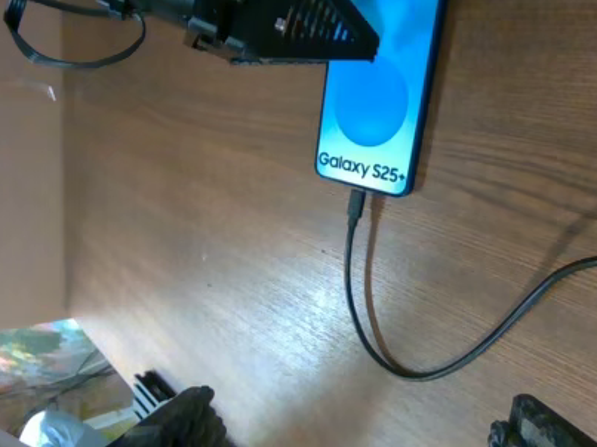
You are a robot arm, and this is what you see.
Prompt: Distance between the point at column 465, row 114 and the point at column 138, row 270 please
[A] 51cm [B] 94cm
Response: [A] 51cm

Prompt: Is it the point at column 457, row 141 or the point at column 123, row 305 that's closer to the camera?
[A] the point at column 123, row 305 [B] the point at column 457, row 141
Response: [B] the point at column 457, row 141

Prompt: For the point at column 245, row 301 and the point at column 11, row 283, whose distance to the camera is larger?
[A] the point at column 245, row 301 [B] the point at column 11, row 283
Response: [B] the point at column 11, row 283

Prompt: between the point at column 138, row 270 and the point at column 559, row 314 which is further from camera
[A] the point at column 559, row 314 [B] the point at column 138, row 270
Response: [B] the point at column 138, row 270

Prompt: Can you tell how far the point at column 465, row 114 is from the camera?
[A] 27cm [B] 42cm [C] 17cm
Response: [A] 27cm

